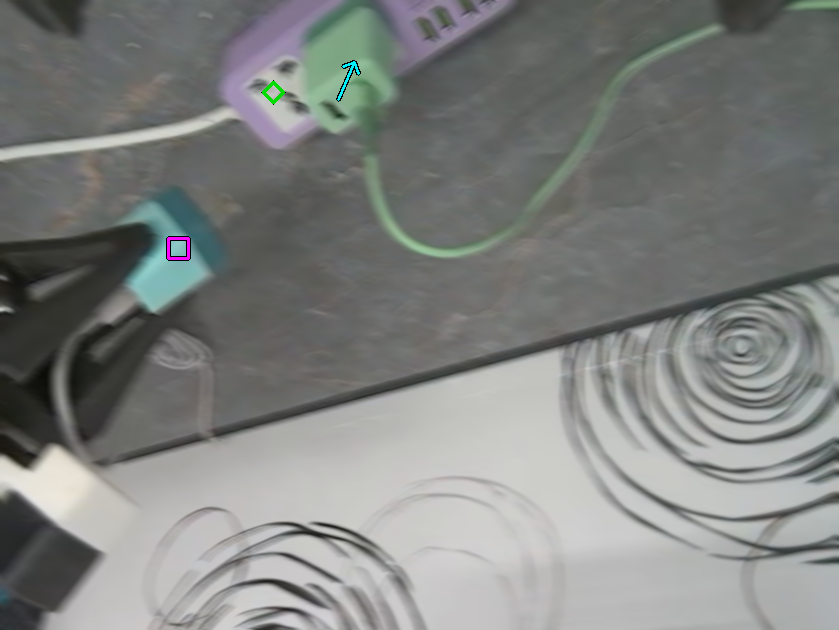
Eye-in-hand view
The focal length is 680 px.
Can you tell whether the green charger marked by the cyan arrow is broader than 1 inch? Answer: yes
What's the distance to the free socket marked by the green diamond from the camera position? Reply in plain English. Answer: It's roughly 14.3 inches from the lens.
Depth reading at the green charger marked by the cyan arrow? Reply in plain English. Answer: 11.8 inches from the camera.
